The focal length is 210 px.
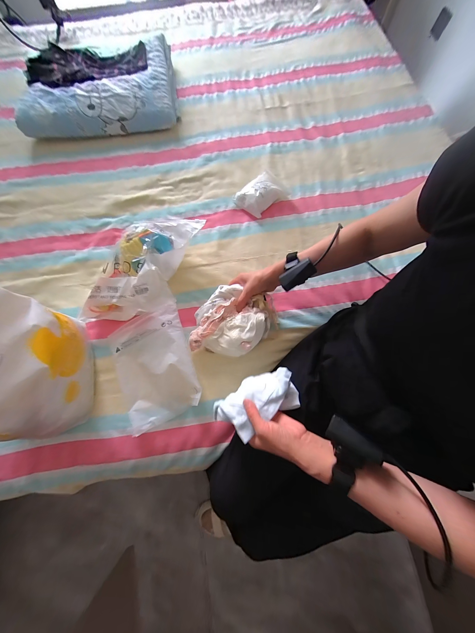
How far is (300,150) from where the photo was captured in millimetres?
703

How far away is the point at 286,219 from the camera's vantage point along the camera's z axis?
63.0 cm

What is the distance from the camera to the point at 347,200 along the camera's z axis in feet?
2.113

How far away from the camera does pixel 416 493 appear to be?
0.857 feet

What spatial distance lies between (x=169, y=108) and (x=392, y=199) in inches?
30.41

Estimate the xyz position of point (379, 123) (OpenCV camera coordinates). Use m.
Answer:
(0.485, -0.658, 0.728)

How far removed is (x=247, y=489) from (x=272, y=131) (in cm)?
104.7

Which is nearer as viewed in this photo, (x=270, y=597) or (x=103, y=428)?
(x=103, y=428)

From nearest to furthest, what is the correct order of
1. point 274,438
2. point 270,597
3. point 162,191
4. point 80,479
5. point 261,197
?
point 274,438 → point 80,479 → point 261,197 → point 162,191 → point 270,597

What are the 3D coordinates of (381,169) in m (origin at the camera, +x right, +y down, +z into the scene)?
(0.457, -0.468, 0.677)

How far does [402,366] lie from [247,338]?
27.2 centimetres

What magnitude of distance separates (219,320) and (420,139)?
884 millimetres

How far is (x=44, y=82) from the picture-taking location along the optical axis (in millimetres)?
695

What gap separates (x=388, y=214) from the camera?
33.1 centimetres

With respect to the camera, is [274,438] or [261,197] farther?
[261,197]

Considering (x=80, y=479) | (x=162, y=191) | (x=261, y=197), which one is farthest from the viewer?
(x=162, y=191)

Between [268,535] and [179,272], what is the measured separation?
61.2 centimetres

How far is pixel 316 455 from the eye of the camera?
0.303 m

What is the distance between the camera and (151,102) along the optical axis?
27.71 inches

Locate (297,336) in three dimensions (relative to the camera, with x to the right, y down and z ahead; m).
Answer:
(0.150, 0.050, 0.534)

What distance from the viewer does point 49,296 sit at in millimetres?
590

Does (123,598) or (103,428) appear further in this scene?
(123,598)

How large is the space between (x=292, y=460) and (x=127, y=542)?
2.902 feet
